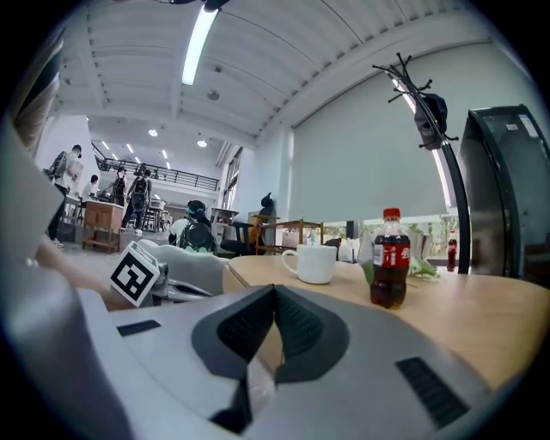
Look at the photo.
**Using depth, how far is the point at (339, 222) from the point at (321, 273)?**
1.2 m

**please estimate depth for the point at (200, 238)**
1.1 m

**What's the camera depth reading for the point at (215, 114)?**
2.2 m

